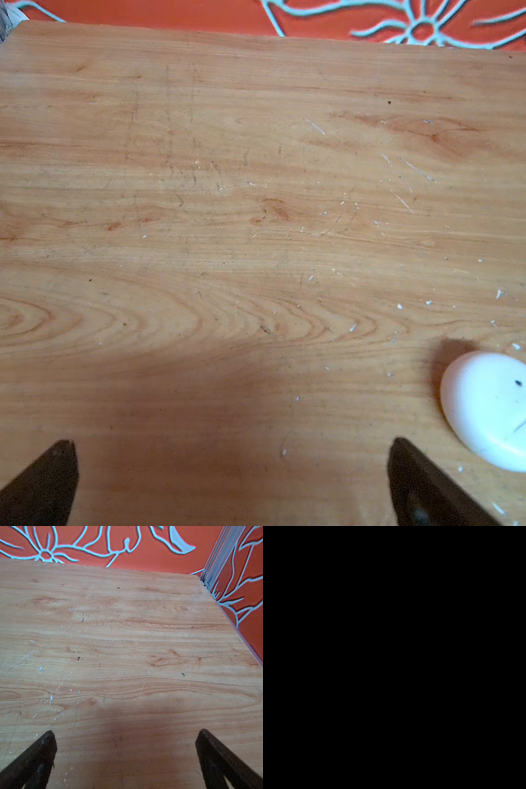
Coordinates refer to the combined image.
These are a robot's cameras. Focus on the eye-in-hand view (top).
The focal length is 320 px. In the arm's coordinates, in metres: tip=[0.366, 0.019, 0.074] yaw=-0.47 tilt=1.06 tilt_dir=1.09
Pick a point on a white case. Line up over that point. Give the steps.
White case: pixel (503, 411)
Going straight down, the gripper lands at: (226, 474)
Offset right in the image: about 0.125 m
Offset up in the image: about 0.020 m
Image right, in the arm's axes = (cos(yaw), sin(yaw)) = (cos(-0.47), sin(-0.47)) = (0.892, -0.453)
Image up, in the arm's axes = (-sin(yaw), cos(yaw)) = (0.453, 0.892)
Move = offset right * image right + offset up * image up = 0.125 * (0.892, -0.453) + 0.020 * (0.453, 0.892) = (0.121, -0.039) m
New position = tip + move = (0.366, 0.019) + (0.121, -0.039) = (0.487, -0.020) m
Length of the move = sqrt(0.121^2 + (-0.039)^2) = 0.127 m
Lined up already (within 0.02 m)? 0.127 >= 0.02, so no
